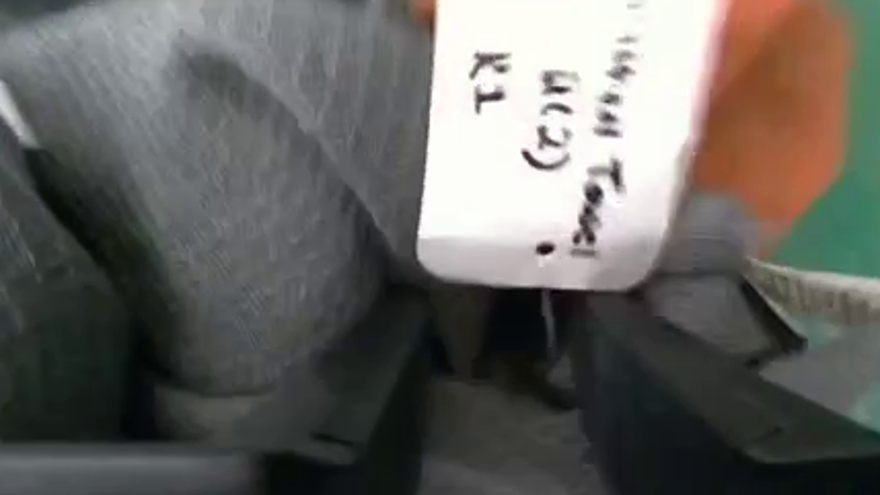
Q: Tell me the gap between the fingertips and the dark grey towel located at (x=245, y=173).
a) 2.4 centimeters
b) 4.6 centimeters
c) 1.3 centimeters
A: b)
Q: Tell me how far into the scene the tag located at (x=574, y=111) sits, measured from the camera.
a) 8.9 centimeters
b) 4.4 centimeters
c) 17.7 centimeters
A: a)
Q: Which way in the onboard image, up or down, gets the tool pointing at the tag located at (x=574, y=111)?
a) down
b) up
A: b)
